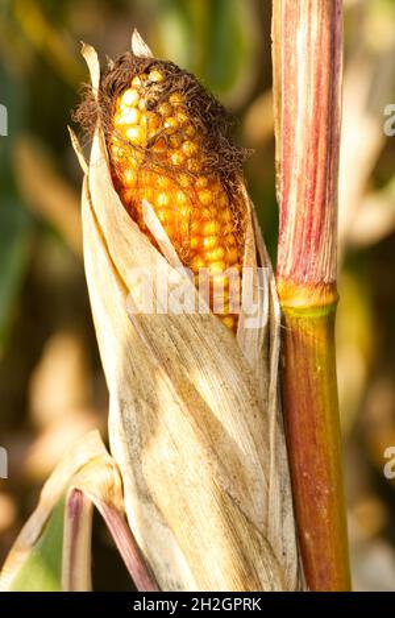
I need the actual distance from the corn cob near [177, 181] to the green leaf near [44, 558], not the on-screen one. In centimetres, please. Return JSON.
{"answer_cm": 14.4}
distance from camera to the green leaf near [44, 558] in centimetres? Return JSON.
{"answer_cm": 47.5}
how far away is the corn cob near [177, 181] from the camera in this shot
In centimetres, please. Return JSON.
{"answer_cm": 42.9}
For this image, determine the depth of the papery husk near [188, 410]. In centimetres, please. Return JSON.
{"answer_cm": 44.6}
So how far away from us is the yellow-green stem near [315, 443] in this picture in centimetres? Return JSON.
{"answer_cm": 43.9}
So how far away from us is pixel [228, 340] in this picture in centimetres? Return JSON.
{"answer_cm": 44.5}
